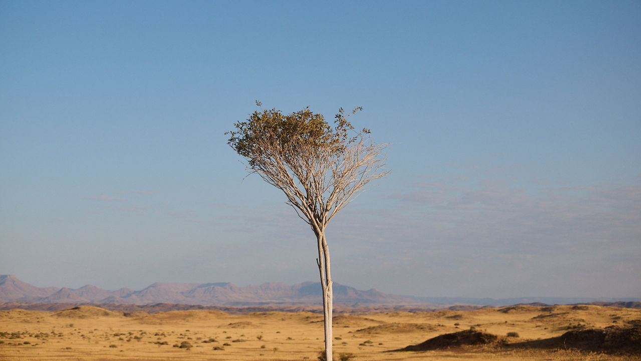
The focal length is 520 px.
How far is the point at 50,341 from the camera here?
43600 millimetres

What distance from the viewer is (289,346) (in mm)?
42341

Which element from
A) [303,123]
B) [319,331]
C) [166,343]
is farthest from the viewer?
[319,331]

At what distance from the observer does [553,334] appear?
50298 millimetres

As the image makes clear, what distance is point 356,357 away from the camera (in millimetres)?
28793

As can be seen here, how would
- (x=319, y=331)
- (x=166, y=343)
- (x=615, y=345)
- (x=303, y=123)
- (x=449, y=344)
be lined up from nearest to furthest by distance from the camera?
(x=303, y=123) → (x=615, y=345) → (x=449, y=344) → (x=166, y=343) → (x=319, y=331)

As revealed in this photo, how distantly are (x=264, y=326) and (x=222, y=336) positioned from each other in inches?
748

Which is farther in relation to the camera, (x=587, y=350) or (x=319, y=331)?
(x=319, y=331)

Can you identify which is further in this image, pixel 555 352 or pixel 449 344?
pixel 449 344

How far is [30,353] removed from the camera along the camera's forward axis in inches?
1270

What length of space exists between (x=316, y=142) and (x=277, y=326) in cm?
6031

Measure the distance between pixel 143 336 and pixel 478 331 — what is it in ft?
118

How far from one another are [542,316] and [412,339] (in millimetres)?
34259

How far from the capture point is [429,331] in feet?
190

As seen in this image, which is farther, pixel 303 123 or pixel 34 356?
pixel 34 356

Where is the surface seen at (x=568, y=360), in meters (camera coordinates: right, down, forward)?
(11.88, 8.63, 24.71)

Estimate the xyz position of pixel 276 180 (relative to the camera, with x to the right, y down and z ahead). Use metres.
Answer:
(-1.73, 0.00, 20.47)

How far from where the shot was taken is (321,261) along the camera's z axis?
763 inches

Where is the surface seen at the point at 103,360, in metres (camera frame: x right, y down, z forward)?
(-12.60, 10.43, 29.97)

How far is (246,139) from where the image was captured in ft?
68.4

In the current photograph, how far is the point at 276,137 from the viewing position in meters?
20.4

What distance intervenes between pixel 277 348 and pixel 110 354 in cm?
1216

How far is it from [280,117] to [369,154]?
12.9 feet
